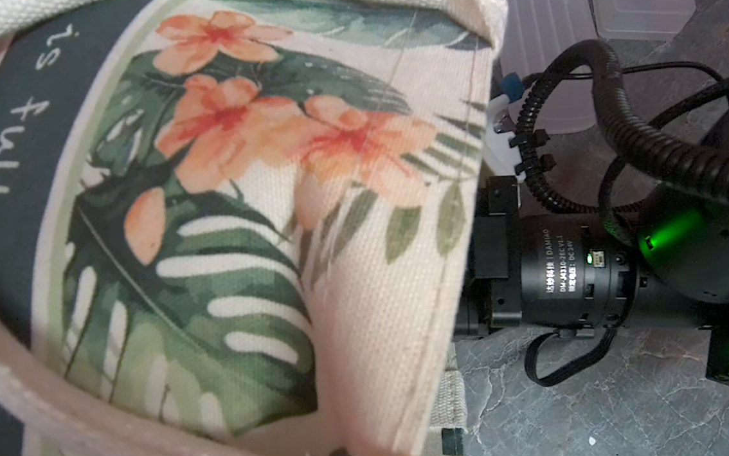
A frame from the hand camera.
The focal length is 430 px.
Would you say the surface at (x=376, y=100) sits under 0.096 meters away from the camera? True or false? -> False
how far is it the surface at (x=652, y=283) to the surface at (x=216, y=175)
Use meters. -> 0.193
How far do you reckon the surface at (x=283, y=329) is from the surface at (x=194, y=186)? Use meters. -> 0.044
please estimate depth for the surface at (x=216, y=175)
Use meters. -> 0.116
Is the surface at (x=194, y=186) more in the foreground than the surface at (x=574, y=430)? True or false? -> True
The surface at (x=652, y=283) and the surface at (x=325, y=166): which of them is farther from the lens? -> surface at (x=652, y=283)
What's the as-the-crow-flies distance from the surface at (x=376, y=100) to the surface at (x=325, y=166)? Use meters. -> 0.030
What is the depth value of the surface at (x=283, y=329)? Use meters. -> 0.100
